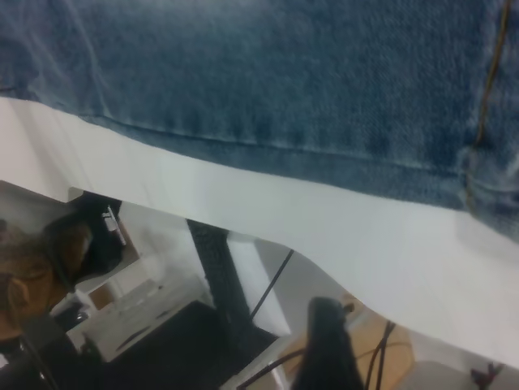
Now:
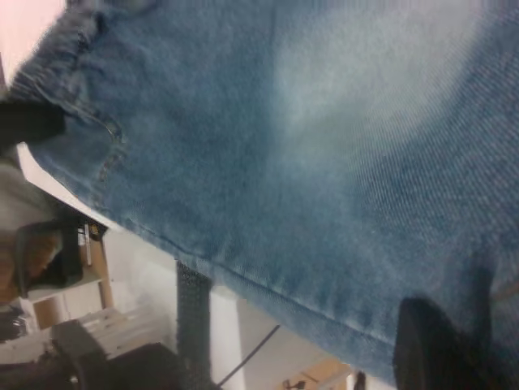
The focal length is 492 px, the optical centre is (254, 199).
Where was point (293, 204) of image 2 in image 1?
out of view
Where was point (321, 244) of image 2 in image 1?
out of view
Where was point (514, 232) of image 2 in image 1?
out of view
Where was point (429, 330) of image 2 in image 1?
on the gripper
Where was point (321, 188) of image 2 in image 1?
out of view
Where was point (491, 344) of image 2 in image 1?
on the gripper
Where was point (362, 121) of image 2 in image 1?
out of view
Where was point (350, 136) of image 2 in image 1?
out of view
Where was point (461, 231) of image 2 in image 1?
out of view
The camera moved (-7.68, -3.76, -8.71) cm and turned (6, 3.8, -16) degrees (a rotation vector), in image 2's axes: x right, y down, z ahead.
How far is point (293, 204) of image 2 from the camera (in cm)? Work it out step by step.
In image 1: out of view, so can't triangulate
Depth: about 17.6 cm
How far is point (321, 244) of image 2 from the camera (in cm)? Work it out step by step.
In image 1: out of view, so can't triangulate
Depth: about 16.9 cm
